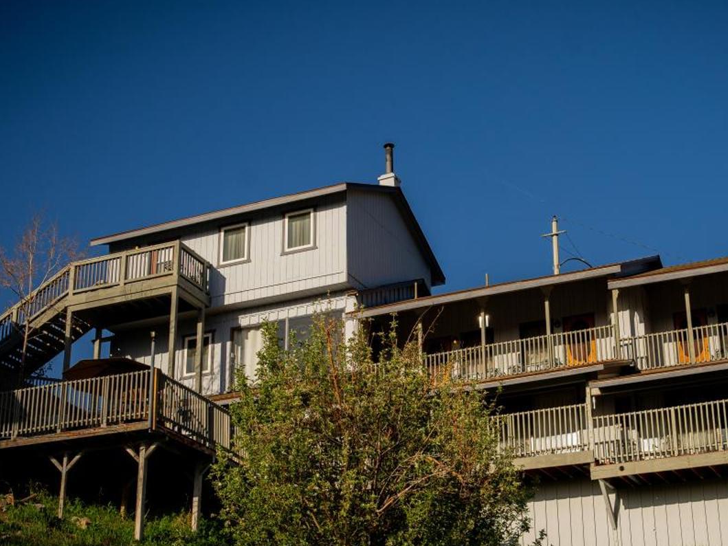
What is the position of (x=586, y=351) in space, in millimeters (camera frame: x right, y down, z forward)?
(5794, 2026, 30552)

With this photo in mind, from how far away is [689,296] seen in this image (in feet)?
101

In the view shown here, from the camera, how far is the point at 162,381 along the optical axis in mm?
27662

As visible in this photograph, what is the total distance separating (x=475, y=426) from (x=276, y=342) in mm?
3397

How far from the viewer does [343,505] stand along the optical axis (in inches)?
656

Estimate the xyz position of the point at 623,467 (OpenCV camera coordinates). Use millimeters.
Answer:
(5950, 4465, 26776)

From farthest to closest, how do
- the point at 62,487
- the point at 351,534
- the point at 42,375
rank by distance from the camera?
the point at 42,375 > the point at 62,487 > the point at 351,534

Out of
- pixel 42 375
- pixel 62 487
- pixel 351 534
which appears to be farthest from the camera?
pixel 42 375

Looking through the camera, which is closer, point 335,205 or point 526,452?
point 526,452

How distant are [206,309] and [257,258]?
84.3 inches

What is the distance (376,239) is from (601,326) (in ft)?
28.0

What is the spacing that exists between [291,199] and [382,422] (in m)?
18.6

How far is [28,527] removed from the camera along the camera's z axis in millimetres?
24397

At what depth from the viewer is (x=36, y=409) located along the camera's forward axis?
2842 centimetres

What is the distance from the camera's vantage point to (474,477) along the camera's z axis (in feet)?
58.5

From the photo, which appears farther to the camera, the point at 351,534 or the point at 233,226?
the point at 233,226

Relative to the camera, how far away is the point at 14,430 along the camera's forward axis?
2838 cm

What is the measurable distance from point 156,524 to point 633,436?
11.1m

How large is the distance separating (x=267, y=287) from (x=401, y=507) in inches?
723

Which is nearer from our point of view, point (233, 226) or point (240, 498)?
point (240, 498)

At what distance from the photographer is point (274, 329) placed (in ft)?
62.9

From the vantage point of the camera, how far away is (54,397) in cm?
2846

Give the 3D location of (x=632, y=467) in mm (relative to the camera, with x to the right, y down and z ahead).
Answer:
(6164, 4475, 26723)
